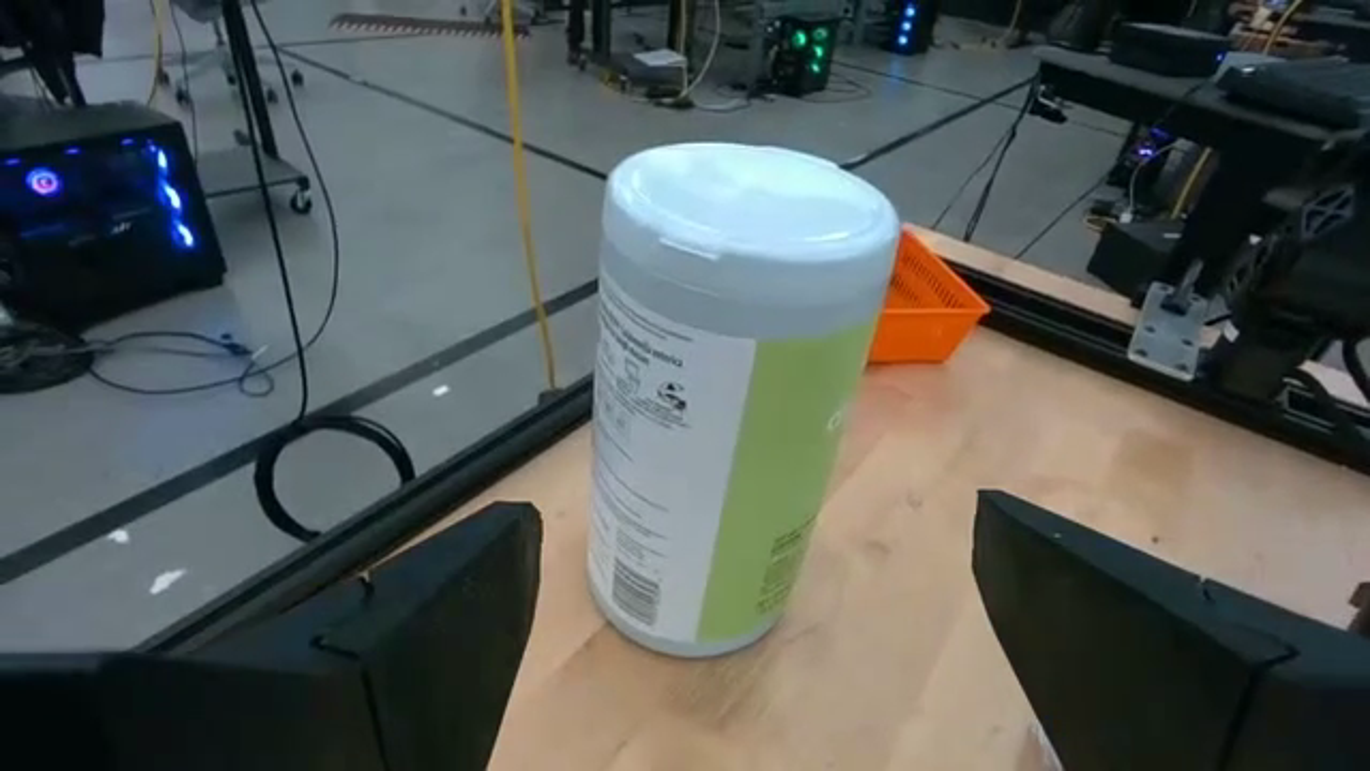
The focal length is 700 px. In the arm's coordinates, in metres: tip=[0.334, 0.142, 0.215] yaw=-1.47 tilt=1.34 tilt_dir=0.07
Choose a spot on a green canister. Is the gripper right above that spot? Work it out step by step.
Green canister: at (728, 407)
Going straight down, the gripper lands: below the image
Error right in the image ≈ 0.009 m
Error up in the image ≈ 0.117 m
Image right, in the arm's axes = (cos(yaw), sin(yaw)) = (cos(-1.47), sin(-1.47)) = (0.101, -0.995)
Image up, in the arm's axes = (-sin(yaw), cos(yaw)) = (0.995, 0.101)
Move = error right × image right + error up × image up = 0.009 × (0.101, -0.995) + 0.117 × (0.995, 0.101) = (0.117, 0.003) m
New position = tip + move = (0.334, 0.142) + (0.117, 0.003) = (0.451, 0.145) m
Distance to move = √(0.117² + 0.003²) = 0.117 m
Lined up (within 0.02 m)? 0.117 ≥ 0.02, so no
